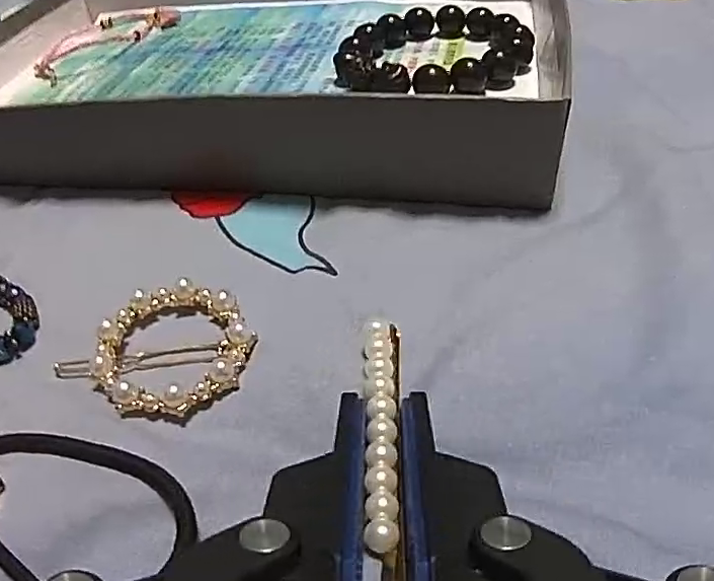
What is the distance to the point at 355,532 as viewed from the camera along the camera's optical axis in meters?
0.08

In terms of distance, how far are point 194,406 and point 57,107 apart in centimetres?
11.9

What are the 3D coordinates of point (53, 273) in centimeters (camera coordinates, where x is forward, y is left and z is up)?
(17.6, 9.4, 0.5)

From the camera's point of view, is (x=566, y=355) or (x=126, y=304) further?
(x=126, y=304)

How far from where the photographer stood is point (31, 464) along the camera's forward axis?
0.403ft

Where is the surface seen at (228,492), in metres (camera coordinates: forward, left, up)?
(0.116, 0.025, -0.039)

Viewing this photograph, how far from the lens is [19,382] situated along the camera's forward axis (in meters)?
0.14

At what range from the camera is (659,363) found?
0.423ft

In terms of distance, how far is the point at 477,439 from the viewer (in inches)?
4.73

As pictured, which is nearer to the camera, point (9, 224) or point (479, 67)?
point (9, 224)

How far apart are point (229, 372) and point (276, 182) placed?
74mm

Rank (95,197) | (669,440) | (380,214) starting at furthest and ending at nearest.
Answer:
1. (95,197)
2. (380,214)
3. (669,440)

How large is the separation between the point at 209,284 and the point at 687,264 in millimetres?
129

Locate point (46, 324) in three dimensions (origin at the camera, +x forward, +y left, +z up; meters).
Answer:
(0.159, 0.087, -0.010)

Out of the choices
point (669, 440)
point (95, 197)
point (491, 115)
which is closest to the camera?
point (669, 440)

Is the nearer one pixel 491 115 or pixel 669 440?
pixel 669 440

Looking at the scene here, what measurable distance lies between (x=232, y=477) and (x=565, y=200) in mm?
123

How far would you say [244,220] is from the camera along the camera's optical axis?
0.604 feet

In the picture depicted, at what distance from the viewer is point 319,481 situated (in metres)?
0.10

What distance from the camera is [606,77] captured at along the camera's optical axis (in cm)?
23.7

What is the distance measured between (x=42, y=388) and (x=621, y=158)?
0.19 m

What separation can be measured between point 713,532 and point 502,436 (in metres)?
0.05

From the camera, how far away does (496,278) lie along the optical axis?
15.5 cm
